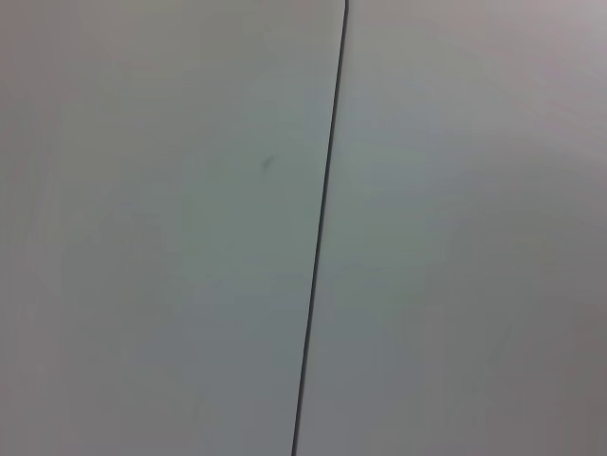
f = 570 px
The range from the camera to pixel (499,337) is 499 mm.
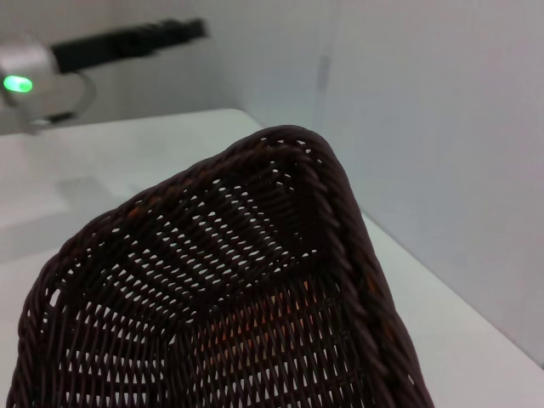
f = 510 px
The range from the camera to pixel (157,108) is 1176 mm.
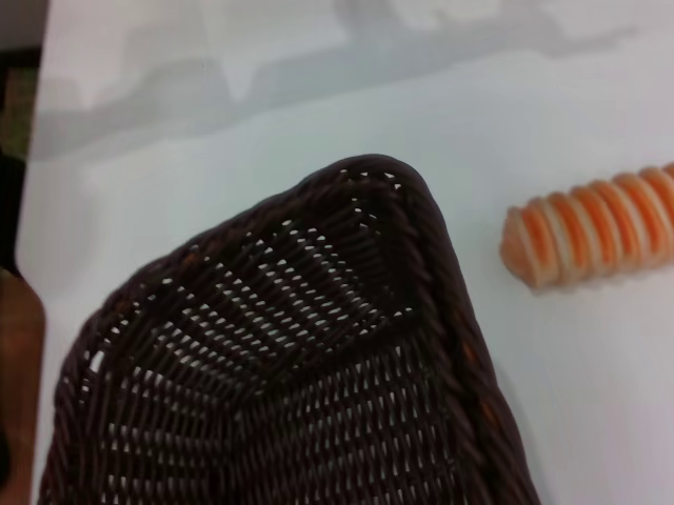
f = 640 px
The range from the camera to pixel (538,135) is 490 mm.
